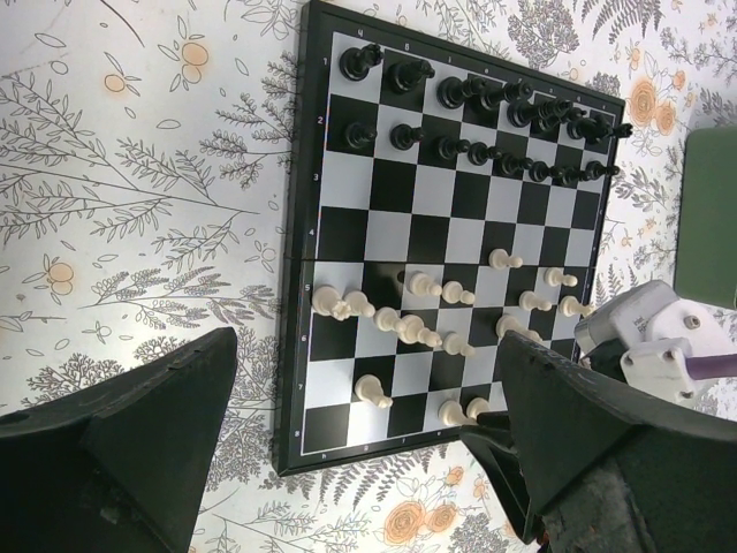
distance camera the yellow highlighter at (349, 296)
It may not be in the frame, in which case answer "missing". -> missing
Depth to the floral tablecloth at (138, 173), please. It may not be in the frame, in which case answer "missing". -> That's 9.1 inches.
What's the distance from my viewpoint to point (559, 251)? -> 14.5 inches from the camera.
